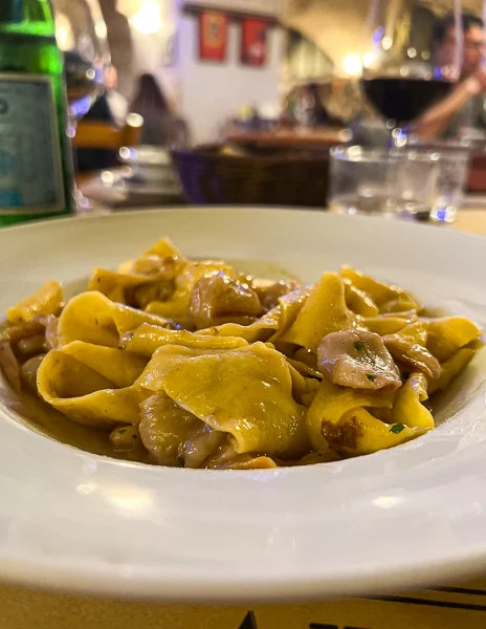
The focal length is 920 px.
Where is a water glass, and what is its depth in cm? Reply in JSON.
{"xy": [398, 182], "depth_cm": 82.8}
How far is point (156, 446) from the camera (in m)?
0.501
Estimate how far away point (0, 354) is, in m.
0.555
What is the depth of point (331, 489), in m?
0.431
